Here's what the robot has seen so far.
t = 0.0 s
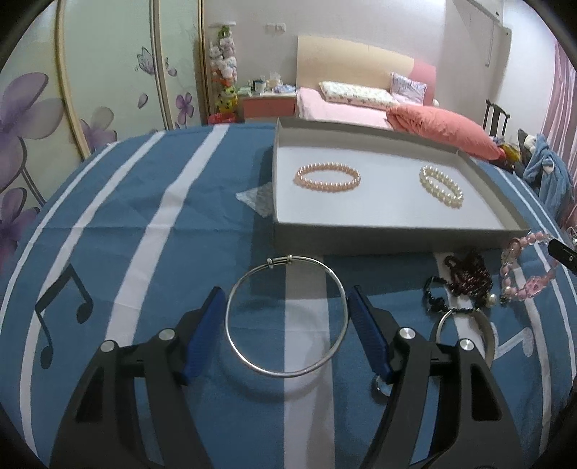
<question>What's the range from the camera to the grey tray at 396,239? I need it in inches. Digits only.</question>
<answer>5.8</answer>
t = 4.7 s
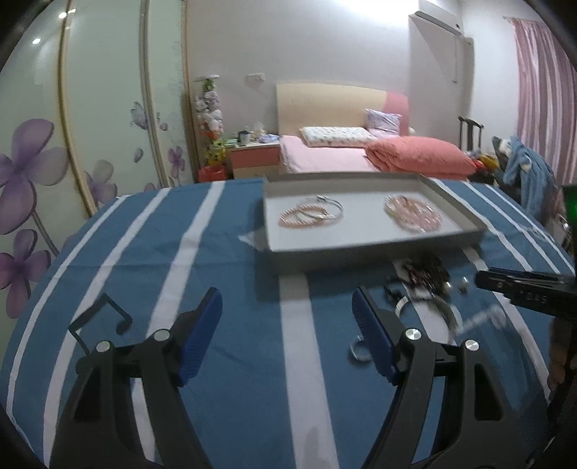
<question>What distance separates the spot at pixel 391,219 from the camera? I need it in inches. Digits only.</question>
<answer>12.4</answer>
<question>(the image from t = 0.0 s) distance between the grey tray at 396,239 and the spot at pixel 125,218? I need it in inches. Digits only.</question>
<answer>10.0</answer>
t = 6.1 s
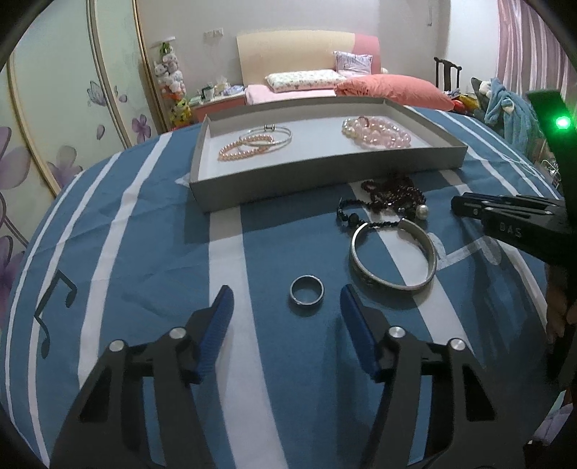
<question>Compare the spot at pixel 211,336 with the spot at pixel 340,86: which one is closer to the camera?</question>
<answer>spot at pixel 211,336</answer>
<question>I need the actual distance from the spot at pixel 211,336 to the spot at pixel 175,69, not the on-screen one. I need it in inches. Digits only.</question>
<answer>86.5</answer>
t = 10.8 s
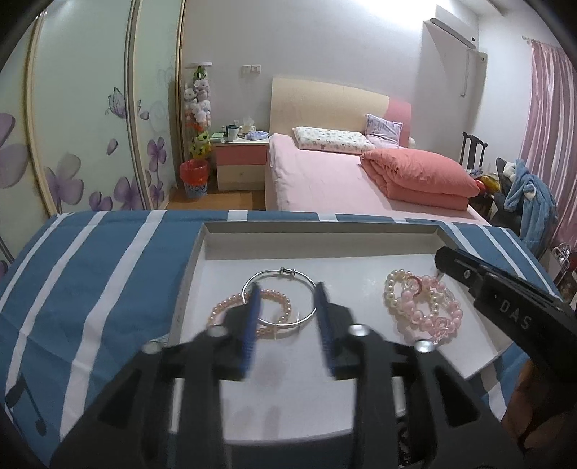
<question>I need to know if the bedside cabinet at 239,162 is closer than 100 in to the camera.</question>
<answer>yes</answer>
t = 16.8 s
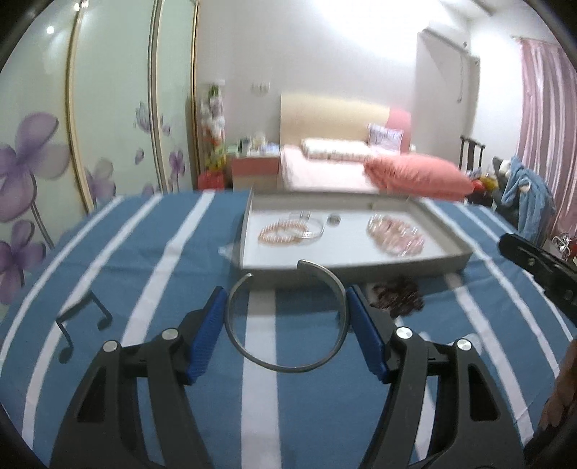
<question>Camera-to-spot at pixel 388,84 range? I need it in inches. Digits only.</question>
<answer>73.5</answer>
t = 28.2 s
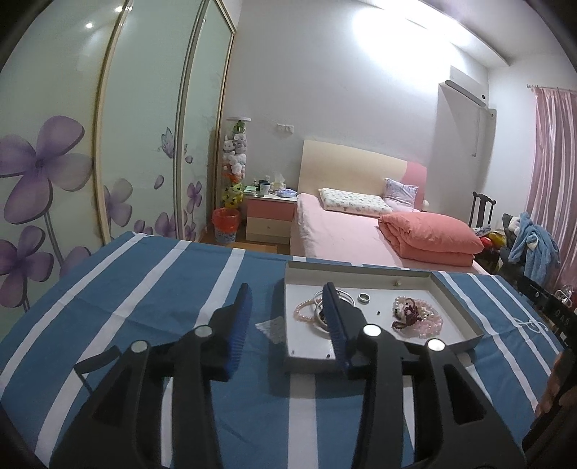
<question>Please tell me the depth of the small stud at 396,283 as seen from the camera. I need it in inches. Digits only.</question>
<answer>16.0</answer>
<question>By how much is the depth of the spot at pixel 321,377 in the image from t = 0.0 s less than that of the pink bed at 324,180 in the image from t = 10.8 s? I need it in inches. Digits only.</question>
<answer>43.6</answer>
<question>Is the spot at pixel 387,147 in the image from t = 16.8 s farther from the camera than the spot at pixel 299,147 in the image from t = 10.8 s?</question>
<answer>yes</answer>
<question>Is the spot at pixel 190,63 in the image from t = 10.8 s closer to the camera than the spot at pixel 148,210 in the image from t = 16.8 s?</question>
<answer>no</answer>
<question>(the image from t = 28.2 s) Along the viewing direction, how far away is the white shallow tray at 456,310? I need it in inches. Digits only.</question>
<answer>12.2</answer>
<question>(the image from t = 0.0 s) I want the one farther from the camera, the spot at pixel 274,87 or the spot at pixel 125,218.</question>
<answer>spot at pixel 274,87</answer>
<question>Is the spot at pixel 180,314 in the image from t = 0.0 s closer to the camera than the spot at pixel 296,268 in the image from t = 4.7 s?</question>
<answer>yes</answer>
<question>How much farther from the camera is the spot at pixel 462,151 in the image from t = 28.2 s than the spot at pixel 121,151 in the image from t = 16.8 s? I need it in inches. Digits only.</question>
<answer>47.7</answer>
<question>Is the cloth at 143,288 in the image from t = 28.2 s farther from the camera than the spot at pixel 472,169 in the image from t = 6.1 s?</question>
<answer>yes</answer>
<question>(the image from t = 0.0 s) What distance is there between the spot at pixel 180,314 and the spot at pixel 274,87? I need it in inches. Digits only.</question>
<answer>81.3</answer>
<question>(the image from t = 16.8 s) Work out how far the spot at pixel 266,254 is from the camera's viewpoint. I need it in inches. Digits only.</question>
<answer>11.4</answer>
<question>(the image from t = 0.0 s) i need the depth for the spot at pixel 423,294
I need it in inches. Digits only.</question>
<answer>5.6</answer>
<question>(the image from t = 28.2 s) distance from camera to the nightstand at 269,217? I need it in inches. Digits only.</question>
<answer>81.5</answer>
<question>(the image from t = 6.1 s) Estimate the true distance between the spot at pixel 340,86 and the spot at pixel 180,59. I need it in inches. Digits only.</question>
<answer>59.8</answer>
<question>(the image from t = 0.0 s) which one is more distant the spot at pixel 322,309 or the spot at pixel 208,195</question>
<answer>spot at pixel 208,195</answer>
